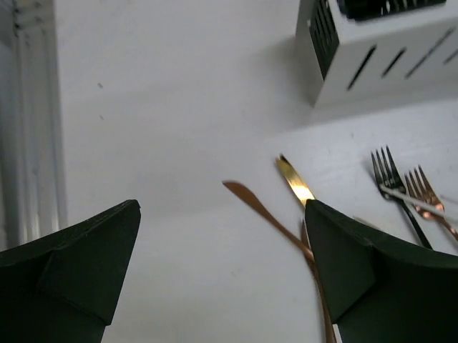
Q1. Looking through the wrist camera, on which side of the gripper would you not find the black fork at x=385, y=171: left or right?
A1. Left

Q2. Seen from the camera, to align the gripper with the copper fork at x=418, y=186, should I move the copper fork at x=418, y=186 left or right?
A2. Left

